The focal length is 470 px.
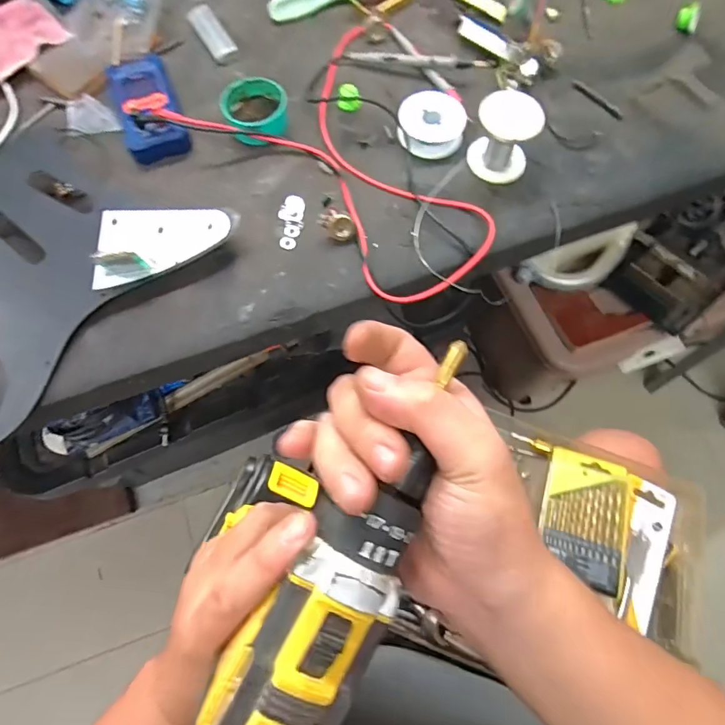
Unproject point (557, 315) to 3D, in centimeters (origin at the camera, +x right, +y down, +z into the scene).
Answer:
(33.0, -8.0, 79.0)

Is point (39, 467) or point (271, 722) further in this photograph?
point (39, 467)

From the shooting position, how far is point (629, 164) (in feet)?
1.478

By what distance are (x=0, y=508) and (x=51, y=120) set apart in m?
0.958

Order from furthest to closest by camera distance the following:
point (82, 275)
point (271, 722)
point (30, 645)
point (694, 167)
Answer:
point (30, 645) → point (694, 167) → point (82, 275) → point (271, 722)

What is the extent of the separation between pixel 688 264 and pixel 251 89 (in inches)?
28.29

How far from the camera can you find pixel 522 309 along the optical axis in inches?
31.40

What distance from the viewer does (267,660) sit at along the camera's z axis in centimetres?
19.3

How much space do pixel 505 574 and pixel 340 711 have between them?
0.092m

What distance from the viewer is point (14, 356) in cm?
38.0

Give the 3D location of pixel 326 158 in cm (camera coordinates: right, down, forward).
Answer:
(-3.5, -19.9, 45.6)

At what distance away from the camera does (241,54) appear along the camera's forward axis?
0.509 m

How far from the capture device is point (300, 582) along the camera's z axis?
0.197 metres

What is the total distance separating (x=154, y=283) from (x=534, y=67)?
0.425m

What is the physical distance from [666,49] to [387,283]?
41.9 centimetres

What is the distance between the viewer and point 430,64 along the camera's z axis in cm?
47.9

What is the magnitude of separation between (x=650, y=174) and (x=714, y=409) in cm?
93.4

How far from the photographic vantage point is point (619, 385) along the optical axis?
3.761 feet

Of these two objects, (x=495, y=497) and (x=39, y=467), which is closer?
(x=495, y=497)

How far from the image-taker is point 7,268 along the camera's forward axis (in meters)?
0.396

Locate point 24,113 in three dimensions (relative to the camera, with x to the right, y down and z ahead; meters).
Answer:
(-0.347, -0.255, 0.479)

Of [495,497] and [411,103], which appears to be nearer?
[495,497]

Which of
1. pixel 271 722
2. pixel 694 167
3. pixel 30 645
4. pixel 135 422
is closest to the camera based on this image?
pixel 271 722
